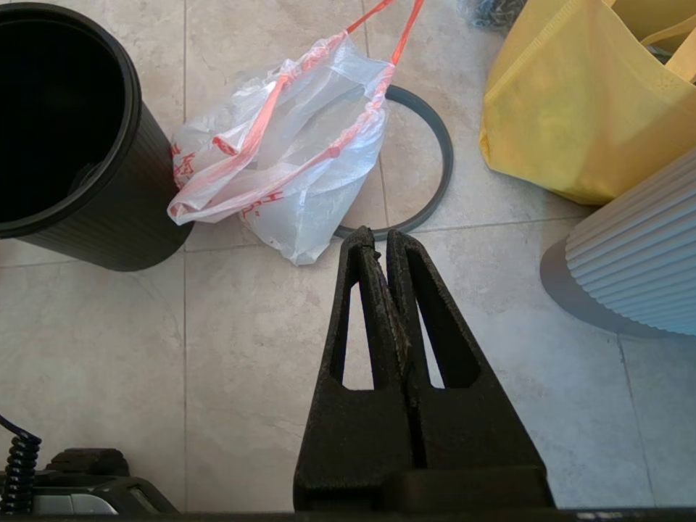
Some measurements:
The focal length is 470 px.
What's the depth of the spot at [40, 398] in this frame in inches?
~25.1 inches.
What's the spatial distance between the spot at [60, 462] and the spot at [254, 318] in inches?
~11.0 inches.
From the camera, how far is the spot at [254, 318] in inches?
~25.9 inches.
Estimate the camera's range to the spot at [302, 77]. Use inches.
~20.7 inches.
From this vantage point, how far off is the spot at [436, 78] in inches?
~28.9 inches.
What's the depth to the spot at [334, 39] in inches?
~20.4 inches.
